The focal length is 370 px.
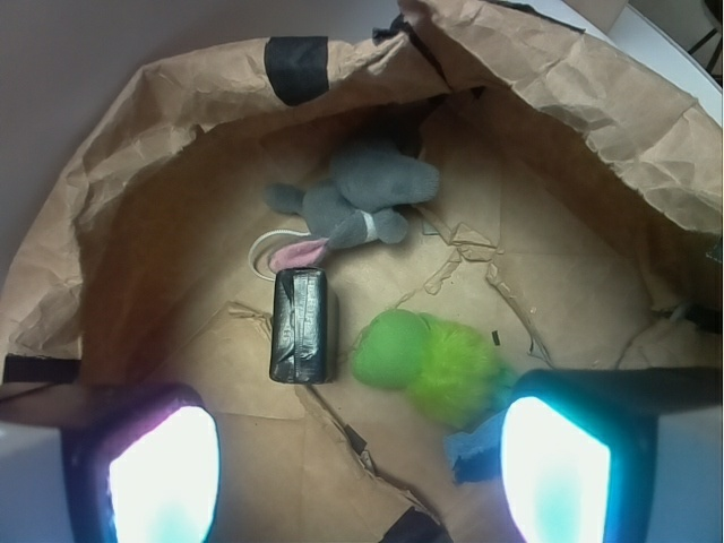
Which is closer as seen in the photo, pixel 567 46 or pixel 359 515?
pixel 567 46

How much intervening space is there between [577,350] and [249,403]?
0.539 feet

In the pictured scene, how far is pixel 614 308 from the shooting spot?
0.558 feet

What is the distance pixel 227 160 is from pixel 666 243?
0.646 feet

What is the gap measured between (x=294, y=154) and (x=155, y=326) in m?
0.117

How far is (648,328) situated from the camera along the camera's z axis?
0.512ft

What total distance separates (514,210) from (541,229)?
0.052 feet

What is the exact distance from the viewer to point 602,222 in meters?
0.172

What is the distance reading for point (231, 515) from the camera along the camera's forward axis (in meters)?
0.188

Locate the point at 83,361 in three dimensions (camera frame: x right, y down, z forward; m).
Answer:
(-0.093, 0.030, 0.127)

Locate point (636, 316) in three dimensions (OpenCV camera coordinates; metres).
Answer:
(0.137, 0.018, 0.166)

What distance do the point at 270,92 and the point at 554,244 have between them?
14.9 centimetres

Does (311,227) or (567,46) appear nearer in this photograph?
(567,46)

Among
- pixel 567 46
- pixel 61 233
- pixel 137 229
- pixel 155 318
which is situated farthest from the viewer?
pixel 155 318

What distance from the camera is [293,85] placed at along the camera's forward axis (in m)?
0.103

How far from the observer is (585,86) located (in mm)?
84

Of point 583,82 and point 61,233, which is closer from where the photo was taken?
point 583,82

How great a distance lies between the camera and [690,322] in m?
0.139

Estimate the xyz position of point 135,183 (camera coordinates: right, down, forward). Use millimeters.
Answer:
(-73, -32, 127)

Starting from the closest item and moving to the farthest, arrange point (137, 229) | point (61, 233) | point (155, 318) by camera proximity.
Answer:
point (61, 233) → point (137, 229) → point (155, 318)

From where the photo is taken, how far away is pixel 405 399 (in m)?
0.182

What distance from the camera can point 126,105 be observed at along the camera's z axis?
116 millimetres
